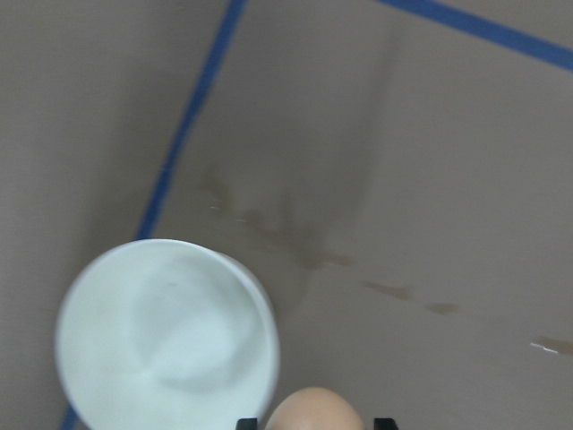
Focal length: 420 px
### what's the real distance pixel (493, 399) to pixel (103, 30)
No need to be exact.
13 inches

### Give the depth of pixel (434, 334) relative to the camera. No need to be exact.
10 inches

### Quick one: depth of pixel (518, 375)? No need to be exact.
10 inches

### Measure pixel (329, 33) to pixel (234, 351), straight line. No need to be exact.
8 inches

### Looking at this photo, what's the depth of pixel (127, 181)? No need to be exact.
11 inches

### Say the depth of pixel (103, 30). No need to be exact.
10 inches

